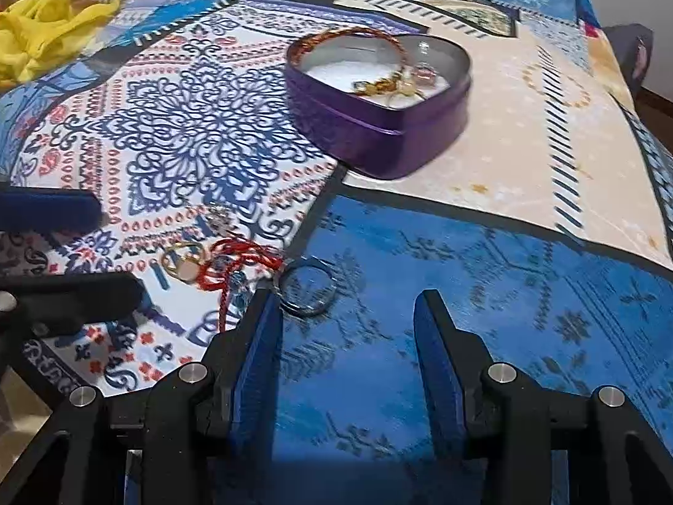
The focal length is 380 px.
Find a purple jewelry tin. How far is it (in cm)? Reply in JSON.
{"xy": [383, 143], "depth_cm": 15.3}
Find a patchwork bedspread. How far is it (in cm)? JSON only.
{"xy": [560, 235], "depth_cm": 13.6}
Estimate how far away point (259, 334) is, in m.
0.09
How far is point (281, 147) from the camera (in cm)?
18.2
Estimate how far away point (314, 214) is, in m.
0.15
